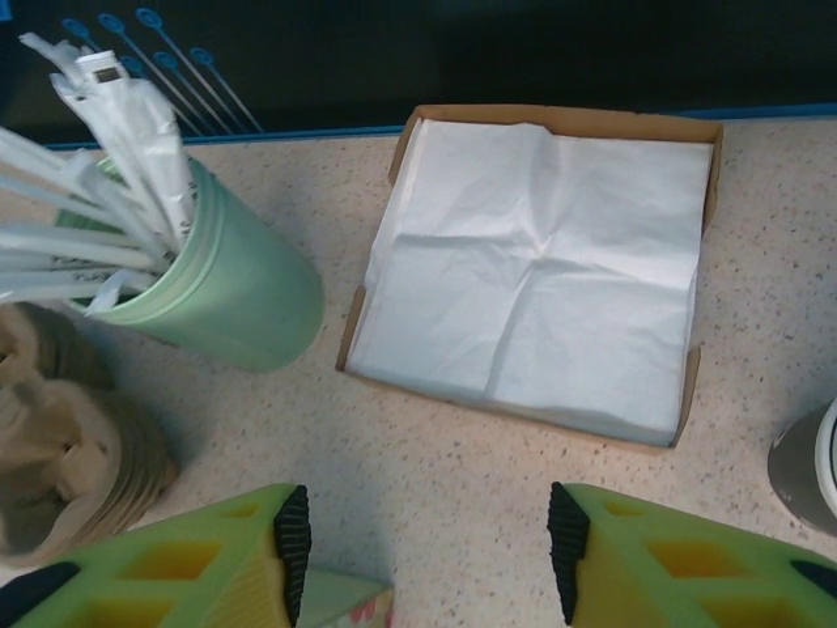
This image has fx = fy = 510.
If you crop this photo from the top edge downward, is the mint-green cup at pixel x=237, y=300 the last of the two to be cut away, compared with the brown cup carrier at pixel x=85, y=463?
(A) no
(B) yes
A
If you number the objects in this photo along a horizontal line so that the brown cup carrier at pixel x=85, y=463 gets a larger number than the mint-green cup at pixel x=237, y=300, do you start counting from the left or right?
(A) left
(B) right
B
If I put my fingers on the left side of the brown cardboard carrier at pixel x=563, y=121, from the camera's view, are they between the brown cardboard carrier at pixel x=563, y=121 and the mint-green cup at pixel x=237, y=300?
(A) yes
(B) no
A
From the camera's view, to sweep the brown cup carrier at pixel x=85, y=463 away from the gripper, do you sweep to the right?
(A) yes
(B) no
B
